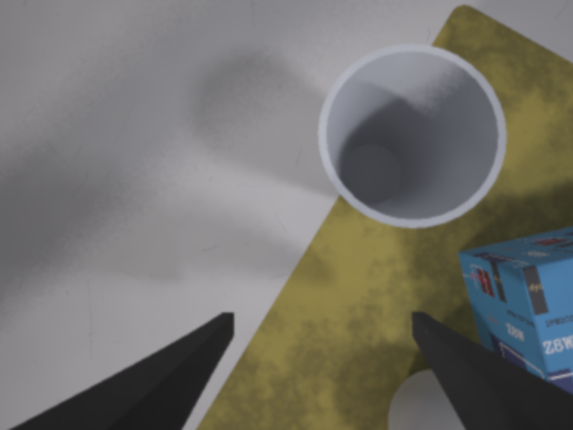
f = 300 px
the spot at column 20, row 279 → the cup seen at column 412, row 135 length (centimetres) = 29.8
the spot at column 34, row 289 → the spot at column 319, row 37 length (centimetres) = 28.5
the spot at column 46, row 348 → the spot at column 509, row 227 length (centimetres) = 34.9
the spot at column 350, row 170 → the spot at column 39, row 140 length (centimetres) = 23.8
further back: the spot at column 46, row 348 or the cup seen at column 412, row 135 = spot at column 46, row 348
